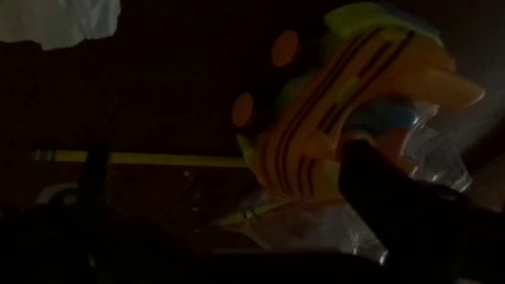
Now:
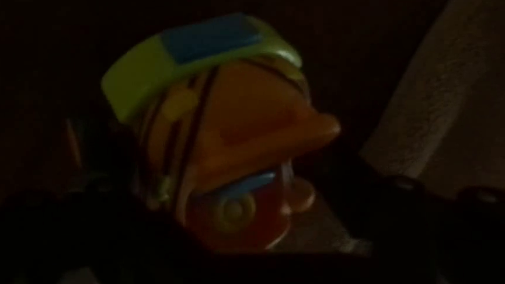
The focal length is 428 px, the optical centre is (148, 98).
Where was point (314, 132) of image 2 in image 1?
moved
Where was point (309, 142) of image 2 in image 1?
moved
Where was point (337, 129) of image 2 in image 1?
moved
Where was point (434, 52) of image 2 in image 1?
out of view
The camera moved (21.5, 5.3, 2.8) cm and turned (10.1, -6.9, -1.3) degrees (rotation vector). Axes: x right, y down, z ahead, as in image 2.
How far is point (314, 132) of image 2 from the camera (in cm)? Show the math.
Match in image 1: it moved, so can't triangulate
Depth by eye: about 13.9 cm
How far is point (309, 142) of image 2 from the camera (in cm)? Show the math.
Match in image 1: it moved, so can't triangulate
Depth by eye: about 14.0 cm
